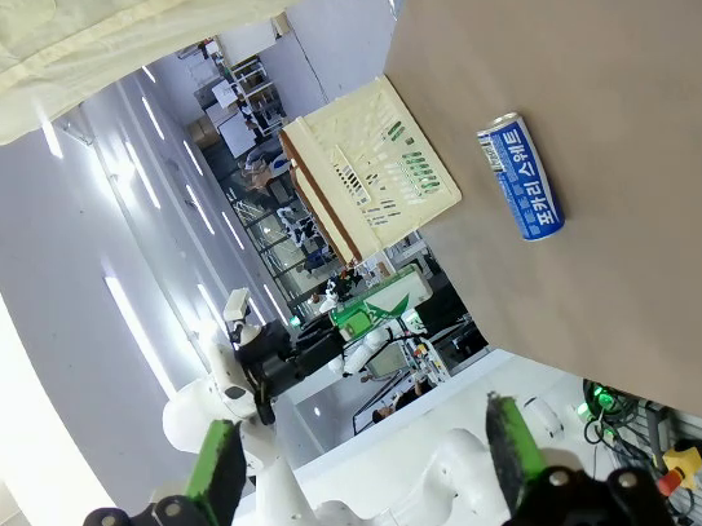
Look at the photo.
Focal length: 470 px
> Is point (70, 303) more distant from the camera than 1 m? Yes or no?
Yes
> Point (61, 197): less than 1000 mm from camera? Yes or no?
No
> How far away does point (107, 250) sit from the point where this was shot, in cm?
352.6
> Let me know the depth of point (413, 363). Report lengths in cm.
366.8
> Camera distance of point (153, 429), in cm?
276.4
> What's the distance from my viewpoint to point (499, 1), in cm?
37.0
